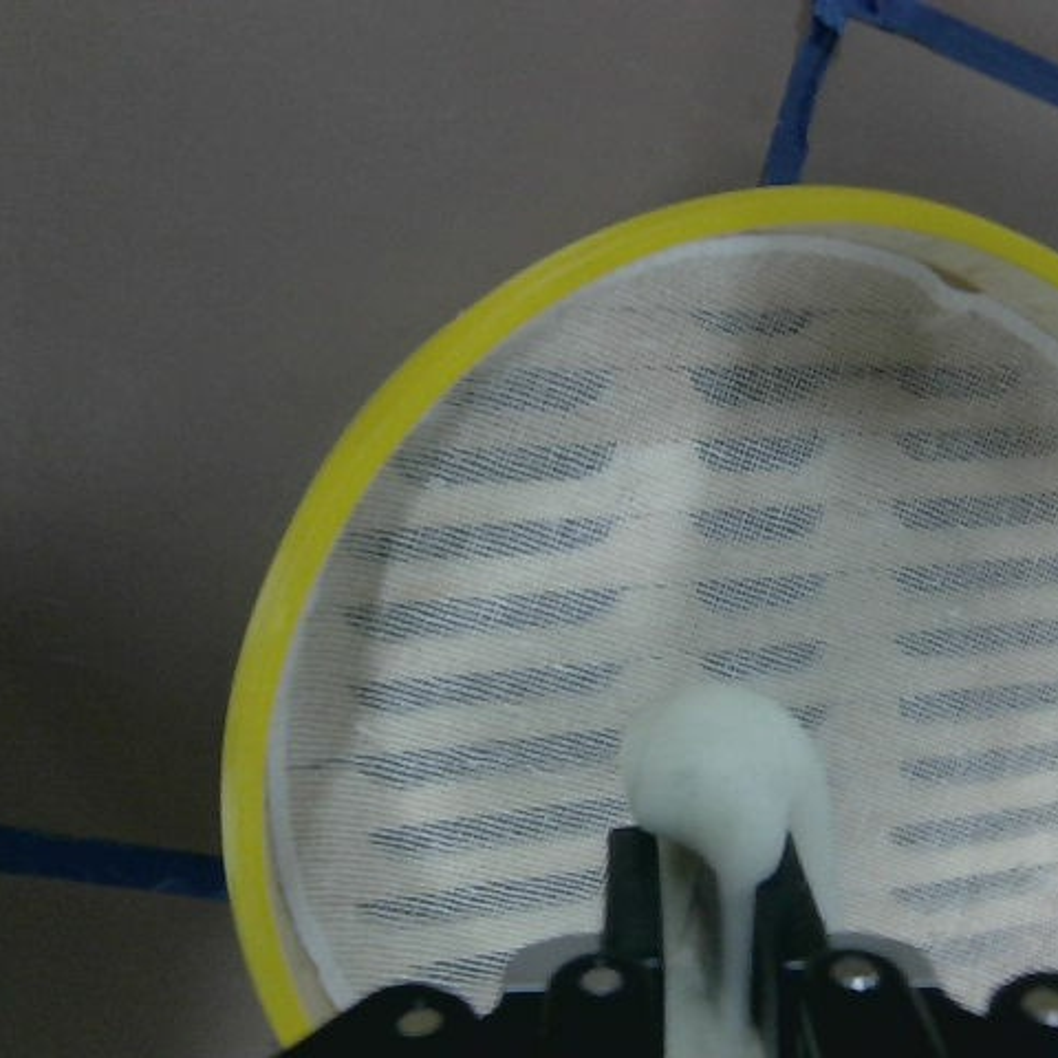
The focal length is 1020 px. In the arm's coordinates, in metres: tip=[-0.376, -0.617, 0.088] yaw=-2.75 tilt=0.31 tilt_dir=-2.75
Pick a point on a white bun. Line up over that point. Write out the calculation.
White bun: pixel (721, 774)
Spot straight below the gripper: (700, 899)
Offset right in the picture: about 0.006 m
Offset up in the picture: about 0.018 m
Picture right, in the arm's axes = (cos(yaw), sin(yaw)) = (cos(-2.75), sin(-2.75)) = (-0.924, -0.382)
Picture up, in the arm's axes = (-sin(yaw), cos(yaw)) = (0.382, -0.924)
Move = offset right * picture right + offset up * picture up = 0.006 * (-0.924, -0.382) + 0.018 * (0.382, -0.924) = (0.001, -0.019) m
Goal = tip + move = (-0.376, -0.617) + (0.001, -0.019) = (-0.375, -0.636) m
Distance to move = sqrt(0.001^2 + (-0.019)^2) = 0.019 m
Lined up already (within 0.02 m)? 0.019 < 0.02, so yes
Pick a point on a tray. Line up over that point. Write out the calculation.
Tray: pixel (900, 549)
Spot straight below the gripper: (700, 899)
Offset right in the picture: about 0.072 m
Offset up in the picture: about 0.045 m
Picture right, in the arm's axes = (cos(yaw), sin(yaw)) = (cos(-2.75), sin(-2.75)) = (-0.924, -0.382)
Picture up, in the arm's axes = (-sin(yaw), cos(yaw)) = (0.382, -0.924)
Move = offset right * picture right + offset up * picture up = 0.072 * (-0.924, -0.382) + 0.045 * (0.382, -0.924) = (-0.049, -0.069) m
Goal = tip + move = (-0.376, -0.617) + (-0.049, -0.069) = (-0.425, -0.686) m
Distance to move = sqrt((-0.049)^2 + (-0.069)^2) = 0.085 m
Lined up already (within 0.02 m)? 0.085 >= 0.02, so no
